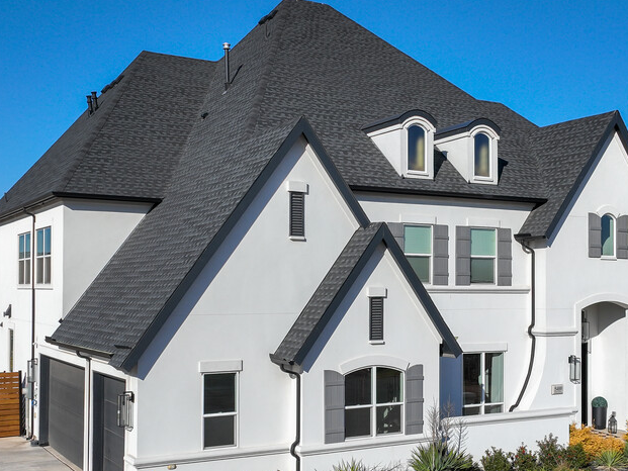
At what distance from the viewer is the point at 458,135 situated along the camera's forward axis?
73.2ft

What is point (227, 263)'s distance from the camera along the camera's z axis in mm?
16894

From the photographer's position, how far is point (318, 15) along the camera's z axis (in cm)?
2720

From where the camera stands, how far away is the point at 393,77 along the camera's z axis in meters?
26.0

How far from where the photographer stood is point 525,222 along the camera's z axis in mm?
22564

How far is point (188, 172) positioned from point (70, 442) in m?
7.81

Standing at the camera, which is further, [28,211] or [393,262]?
[28,211]

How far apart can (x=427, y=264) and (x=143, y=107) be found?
10325mm

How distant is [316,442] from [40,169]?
1515 cm

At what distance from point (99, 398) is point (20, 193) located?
11026 mm

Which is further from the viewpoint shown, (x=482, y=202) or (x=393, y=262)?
(x=482, y=202)

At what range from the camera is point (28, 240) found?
24.5 metres

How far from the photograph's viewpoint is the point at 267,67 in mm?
23813

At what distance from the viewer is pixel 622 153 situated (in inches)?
921

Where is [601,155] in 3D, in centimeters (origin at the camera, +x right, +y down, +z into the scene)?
(880, -247, 2303)

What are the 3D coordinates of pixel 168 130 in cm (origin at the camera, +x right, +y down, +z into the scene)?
(-442, -320, 2414)

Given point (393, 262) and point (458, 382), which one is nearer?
point (393, 262)

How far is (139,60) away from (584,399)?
18549mm

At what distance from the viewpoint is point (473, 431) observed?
18.5 m

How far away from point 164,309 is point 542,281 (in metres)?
11.5

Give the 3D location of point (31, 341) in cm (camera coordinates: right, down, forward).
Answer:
(-840, 317, 2379)
